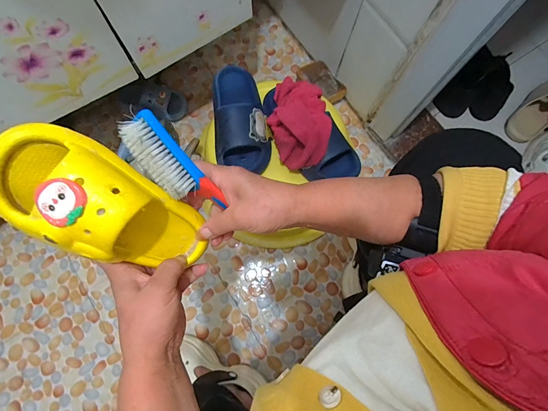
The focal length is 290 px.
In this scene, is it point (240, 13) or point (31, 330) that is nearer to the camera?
point (240, 13)

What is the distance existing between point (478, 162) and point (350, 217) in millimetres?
203

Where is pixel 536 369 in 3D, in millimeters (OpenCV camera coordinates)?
(124, 77, 138)

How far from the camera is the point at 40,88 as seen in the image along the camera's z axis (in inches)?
19.74

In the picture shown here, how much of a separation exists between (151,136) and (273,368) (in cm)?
64.4

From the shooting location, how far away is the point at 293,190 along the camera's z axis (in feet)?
0.972

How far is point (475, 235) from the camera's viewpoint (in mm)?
272

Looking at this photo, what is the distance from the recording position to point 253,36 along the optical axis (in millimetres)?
925

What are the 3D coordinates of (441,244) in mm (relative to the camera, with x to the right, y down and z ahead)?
(164, 38, 288)

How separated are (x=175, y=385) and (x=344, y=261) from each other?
1.902 ft

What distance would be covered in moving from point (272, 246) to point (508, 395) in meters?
0.654

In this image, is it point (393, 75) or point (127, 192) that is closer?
point (127, 192)

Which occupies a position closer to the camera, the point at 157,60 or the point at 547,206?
the point at 547,206

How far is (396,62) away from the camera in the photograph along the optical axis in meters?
0.640

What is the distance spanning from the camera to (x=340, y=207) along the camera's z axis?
11.46 inches

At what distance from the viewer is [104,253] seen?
24.5 cm

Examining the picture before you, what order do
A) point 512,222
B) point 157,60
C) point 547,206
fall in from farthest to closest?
1. point 157,60
2. point 512,222
3. point 547,206

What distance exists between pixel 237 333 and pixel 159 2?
27.81 inches

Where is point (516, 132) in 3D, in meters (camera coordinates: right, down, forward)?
(0.683, -0.207, 0.828)

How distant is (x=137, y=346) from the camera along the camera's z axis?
0.260m

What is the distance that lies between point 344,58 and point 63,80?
2.120ft

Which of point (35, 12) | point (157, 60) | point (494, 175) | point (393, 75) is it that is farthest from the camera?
point (393, 75)

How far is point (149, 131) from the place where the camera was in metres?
0.267
